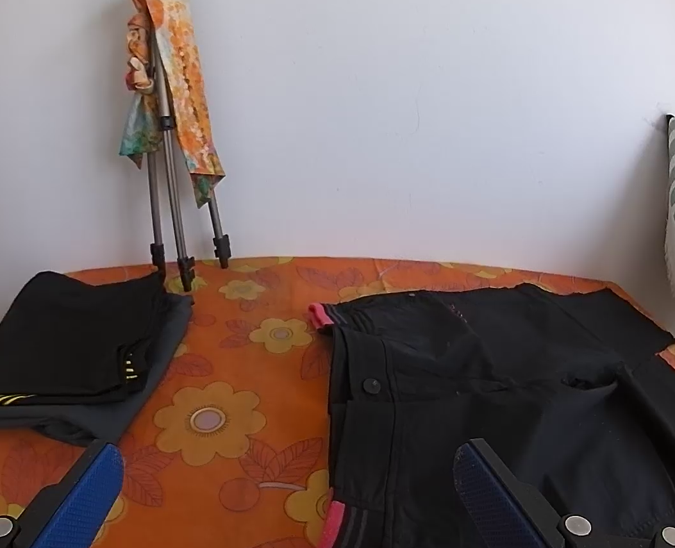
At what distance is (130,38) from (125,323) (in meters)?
0.40

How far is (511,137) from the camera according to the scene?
604 mm

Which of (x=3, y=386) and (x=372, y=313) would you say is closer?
(x=3, y=386)

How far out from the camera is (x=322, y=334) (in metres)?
0.45

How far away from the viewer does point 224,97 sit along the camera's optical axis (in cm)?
54.8

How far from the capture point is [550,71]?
21.86 inches

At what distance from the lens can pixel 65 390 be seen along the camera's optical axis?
0.28 metres

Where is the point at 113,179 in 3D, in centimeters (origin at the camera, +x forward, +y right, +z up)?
(57.9, -37.1, 17.3)

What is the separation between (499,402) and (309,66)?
514mm

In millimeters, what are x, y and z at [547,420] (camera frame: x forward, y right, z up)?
(295, 189, -120)

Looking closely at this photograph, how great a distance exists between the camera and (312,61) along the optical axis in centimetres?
53.9

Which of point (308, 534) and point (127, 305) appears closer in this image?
point (308, 534)

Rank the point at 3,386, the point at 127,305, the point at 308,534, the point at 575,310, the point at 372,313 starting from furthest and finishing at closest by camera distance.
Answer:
the point at 575,310, the point at 372,313, the point at 127,305, the point at 3,386, the point at 308,534

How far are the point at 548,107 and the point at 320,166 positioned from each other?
1.381ft

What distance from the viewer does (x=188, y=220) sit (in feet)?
2.04

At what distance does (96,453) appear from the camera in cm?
8.1

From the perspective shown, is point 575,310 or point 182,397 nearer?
point 182,397

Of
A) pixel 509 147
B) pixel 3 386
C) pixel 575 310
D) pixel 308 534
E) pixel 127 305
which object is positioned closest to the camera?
pixel 308 534

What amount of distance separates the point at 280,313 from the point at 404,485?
0.948 ft

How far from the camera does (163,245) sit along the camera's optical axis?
63.4 cm

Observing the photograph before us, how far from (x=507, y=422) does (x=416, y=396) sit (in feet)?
0.29

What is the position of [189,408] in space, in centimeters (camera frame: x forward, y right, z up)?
(33.0, -13.6, -12.3)

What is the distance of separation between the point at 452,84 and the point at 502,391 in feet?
1.54
